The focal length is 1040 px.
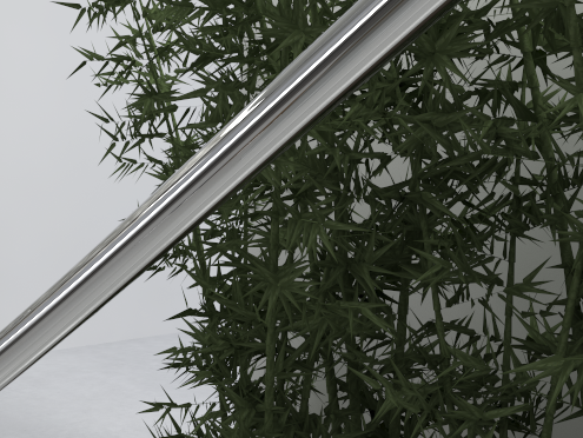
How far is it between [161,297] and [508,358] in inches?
234

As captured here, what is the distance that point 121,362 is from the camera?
7402 mm

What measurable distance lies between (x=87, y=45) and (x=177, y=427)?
5.27 m

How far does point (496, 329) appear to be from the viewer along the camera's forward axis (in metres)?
2.76

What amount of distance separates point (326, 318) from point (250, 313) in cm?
24

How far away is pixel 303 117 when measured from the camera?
98cm

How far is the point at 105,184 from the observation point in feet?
26.4

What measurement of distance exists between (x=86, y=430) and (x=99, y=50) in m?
3.39

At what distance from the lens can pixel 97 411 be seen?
238 inches

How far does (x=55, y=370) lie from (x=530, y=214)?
5.15 meters

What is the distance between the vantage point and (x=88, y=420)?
19.2 feet

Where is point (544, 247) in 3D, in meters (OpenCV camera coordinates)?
(0.79, 0.09, 3.38)

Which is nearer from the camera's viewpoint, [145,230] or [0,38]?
[145,230]

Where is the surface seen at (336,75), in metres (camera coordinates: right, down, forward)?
(0.04, -0.13, 0.94)

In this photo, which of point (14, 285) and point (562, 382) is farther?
point (14, 285)

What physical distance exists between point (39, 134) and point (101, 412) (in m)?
2.54

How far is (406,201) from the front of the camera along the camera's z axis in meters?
2.74

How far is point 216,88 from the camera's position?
2375 millimetres

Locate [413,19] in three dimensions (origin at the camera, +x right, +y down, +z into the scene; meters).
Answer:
(0.10, -0.17, 0.88)

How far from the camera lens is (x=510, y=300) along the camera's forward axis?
2724 millimetres

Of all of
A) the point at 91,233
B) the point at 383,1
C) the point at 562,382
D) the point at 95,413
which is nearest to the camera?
the point at 383,1

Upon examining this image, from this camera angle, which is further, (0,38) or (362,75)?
(0,38)

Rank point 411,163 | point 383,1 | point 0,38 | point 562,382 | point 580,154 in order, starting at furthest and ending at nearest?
point 0,38, point 411,163, point 580,154, point 562,382, point 383,1
